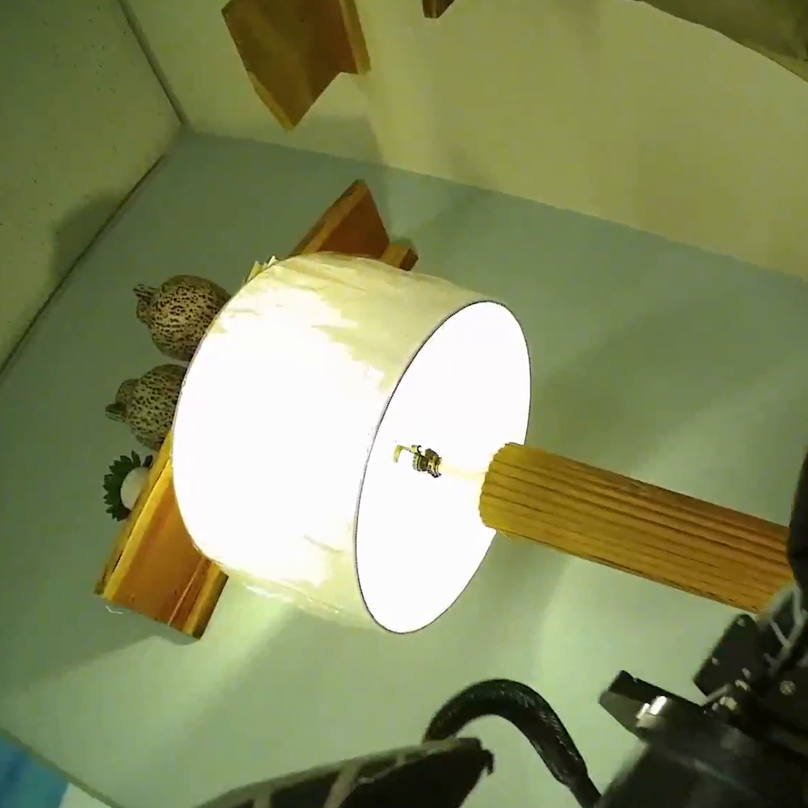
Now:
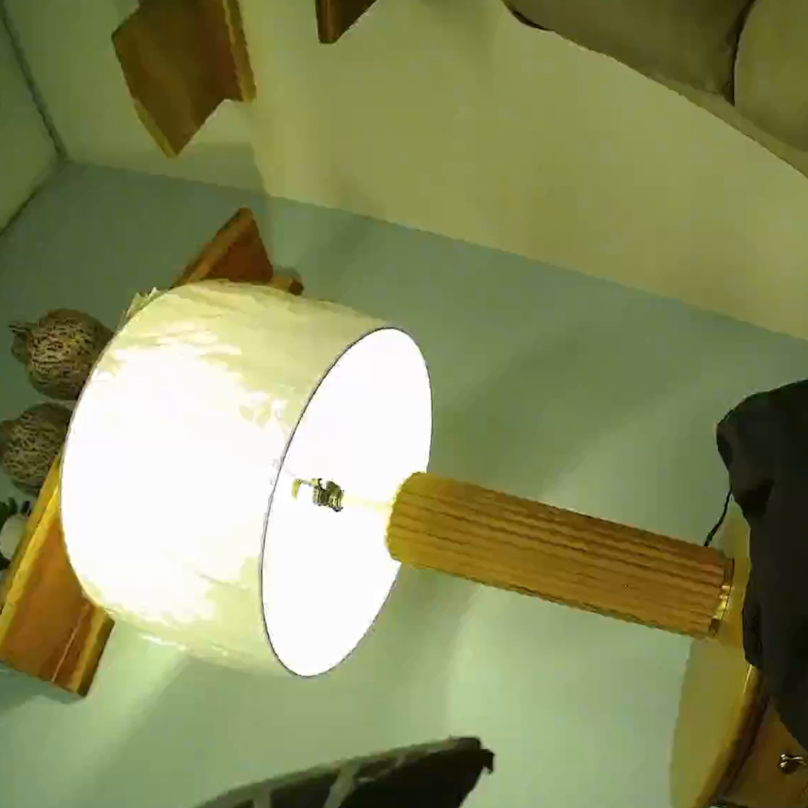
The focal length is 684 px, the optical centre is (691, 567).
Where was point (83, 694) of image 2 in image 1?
[197, 637]
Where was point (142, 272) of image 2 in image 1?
[261, 240]
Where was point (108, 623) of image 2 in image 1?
[222, 574]
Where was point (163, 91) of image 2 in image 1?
[277, 64]
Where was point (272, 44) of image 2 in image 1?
[382, 18]
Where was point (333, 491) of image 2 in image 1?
[432, 458]
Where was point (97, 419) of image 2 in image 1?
[205, 380]
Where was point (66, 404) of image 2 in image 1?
[184, 365]
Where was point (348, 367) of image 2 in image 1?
[444, 338]
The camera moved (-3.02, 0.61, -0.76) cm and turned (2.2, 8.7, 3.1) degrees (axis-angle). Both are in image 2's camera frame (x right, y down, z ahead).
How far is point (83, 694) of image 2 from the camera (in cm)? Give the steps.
In image 1: (197, 637)
Lens distortion: too large to triangulate
Depth by eye: about 100.8 cm
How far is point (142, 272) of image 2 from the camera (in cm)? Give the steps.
In image 1: (261, 240)
Lens distortion: too large to triangulate
Depth by eye: about 131.6 cm
